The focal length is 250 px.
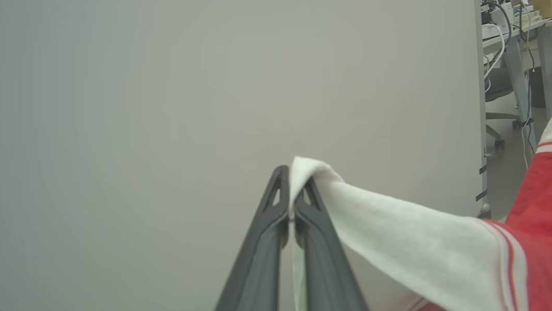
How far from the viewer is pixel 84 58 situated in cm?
31.1

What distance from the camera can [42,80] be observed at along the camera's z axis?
299 mm

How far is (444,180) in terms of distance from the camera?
2.097 feet

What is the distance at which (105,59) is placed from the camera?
0.318 metres

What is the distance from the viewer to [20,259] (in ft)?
1.059

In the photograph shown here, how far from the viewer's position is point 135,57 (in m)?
0.326

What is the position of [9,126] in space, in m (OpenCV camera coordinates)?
(-0.324, -0.035, 0.296)

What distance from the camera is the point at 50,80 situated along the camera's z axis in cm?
30.2

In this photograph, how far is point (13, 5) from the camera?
27.6 cm

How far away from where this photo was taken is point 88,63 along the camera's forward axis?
1.029ft

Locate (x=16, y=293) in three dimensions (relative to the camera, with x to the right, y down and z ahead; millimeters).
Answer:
(-356, 189, 327)
